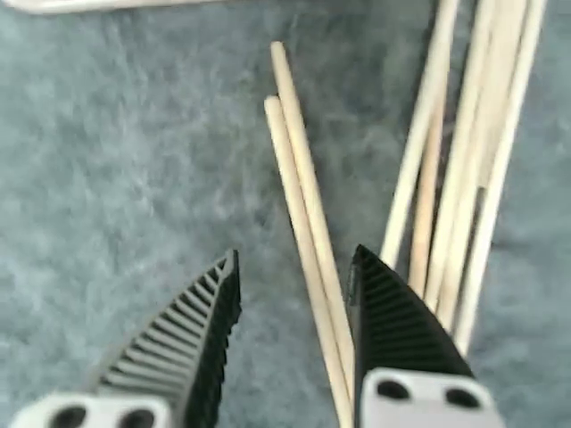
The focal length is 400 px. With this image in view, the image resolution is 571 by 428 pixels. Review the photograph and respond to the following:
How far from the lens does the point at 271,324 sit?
5.69 inches

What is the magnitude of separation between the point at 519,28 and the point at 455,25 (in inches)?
0.88

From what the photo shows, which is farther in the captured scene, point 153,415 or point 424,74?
point 424,74

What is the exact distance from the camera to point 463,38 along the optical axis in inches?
5.57

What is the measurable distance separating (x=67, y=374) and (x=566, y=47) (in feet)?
0.70

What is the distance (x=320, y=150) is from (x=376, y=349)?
0.07 metres

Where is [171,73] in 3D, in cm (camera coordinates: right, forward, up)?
(-3.7, 13.3, 4.7)

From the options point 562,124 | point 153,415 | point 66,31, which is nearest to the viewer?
point 153,415

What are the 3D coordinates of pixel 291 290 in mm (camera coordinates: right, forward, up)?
(3, 144, -27)

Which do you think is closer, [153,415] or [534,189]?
[153,415]

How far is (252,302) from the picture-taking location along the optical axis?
0.14 meters

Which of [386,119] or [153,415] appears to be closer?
[153,415]

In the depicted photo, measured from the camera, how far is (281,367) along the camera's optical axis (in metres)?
0.15

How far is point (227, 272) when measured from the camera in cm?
11.2

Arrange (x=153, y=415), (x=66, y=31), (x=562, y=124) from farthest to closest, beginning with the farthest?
1. (x=562, y=124)
2. (x=66, y=31)
3. (x=153, y=415)

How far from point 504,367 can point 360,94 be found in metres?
0.12

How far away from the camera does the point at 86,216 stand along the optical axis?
134 mm

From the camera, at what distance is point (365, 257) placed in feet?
0.39

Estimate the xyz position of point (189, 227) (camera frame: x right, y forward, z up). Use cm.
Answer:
(-3.2, 13.8, -0.4)

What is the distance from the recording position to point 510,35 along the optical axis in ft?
0.46

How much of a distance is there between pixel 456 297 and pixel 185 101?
11.9 centimetres

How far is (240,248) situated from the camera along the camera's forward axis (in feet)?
0.46

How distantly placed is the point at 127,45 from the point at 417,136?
10.0 centimetres
